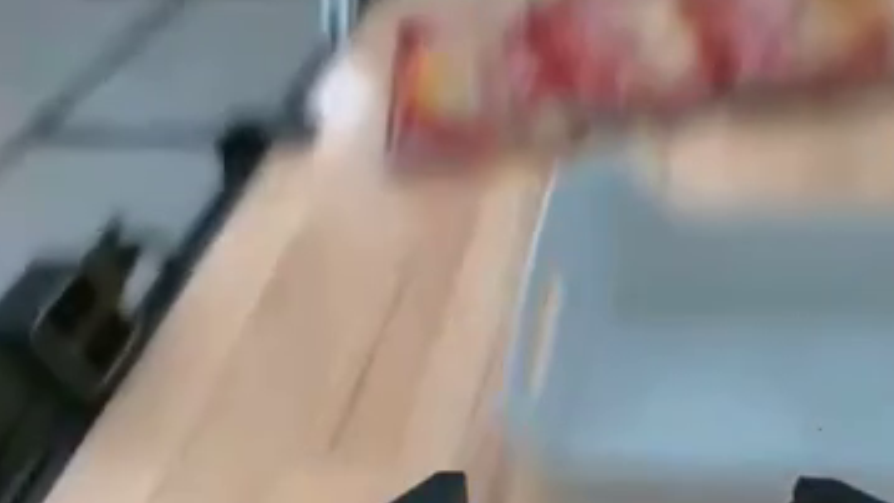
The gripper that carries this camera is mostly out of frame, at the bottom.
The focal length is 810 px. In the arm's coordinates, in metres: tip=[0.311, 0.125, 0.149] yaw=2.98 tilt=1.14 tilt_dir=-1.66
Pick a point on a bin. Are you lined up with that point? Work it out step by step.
Bin: pixel (892, 387)
Going straight down, the gripper lands: below the image
Error right in the image ≈ 0.097 m
Error up in the image ≈ 0.142 m
Image right, in the arm's axes = (cos(yaw), sin(yaw)) = (cos(2.98), sin(2.98)) = (-0.987, 0.161)
Image up, in the arm's axes = (-sin(yaw), cos(yaw)) = (-0.161, -0.987)
Move = error right · image right + error up · image up = 0.097 · (-0.987, 0.161) + 0.142 · (-0.161, -0.987) = (-0.119, -0.125) m
Target = tip + move = (0.311, 0.125) + (-0.119, -0.125) = (0.192, 0.000) m
Distance to move = √((-0.119)² + (-0.125)²) = 0.173 m
Lined up (within 0.02 m)? 0.173 ≥ 0.02, so no
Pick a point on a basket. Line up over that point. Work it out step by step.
Basket: pixel (842, 387)
Going straight down, the gripper lands: below the image
Error right in the image ≈ 0.080 m
Error up in the image ≈ 0.144 m
Image right, in the arm's axes = (cos(yaw), sin(yaw)) = (cos(2.98), sin(2.98)) = (-0.987, 0.161)
Image up, in the arm's axes = (-sin(yaw), cos(yaw)) = (-0.161, -0.987)
Move = error right · image right + error up · image up = 0.080 · (-0.987, 0.161) + 0.144 · (-0.161, -0.987) = (-0.102, -0.129) m
Target = tip + move = (0.311, 0.125) + (-0.102, -0.129) = (0.209, -0.004) m
Distance to move = √((-0.102)² + (-0.129)²) = 0.164 m
Already lined up (within 0.02 m)? 0.164 ≥ 0.02, so no
